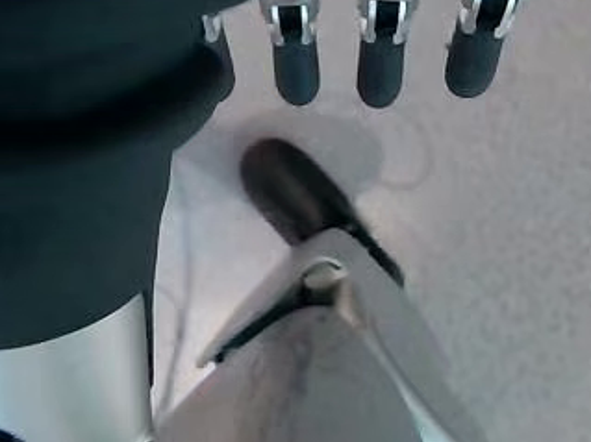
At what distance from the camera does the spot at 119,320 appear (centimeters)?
Approximately 9.7 cm
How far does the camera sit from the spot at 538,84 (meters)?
Approximately 0.536 m
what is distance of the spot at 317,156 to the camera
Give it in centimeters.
Approximately 56.2 cm
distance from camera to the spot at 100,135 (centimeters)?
Approximately 7.0 cm
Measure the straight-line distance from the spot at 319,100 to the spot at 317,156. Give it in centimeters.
Approximately 5.3 cm
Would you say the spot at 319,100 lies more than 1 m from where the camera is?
No
